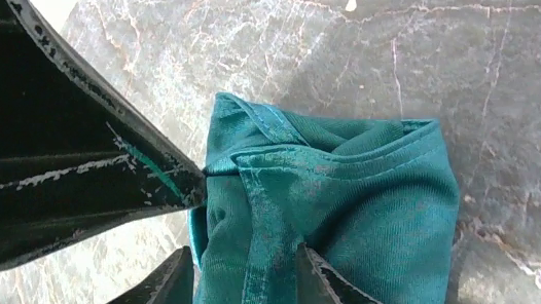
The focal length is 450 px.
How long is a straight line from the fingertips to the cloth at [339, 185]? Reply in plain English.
I estimate 41 millimetres.
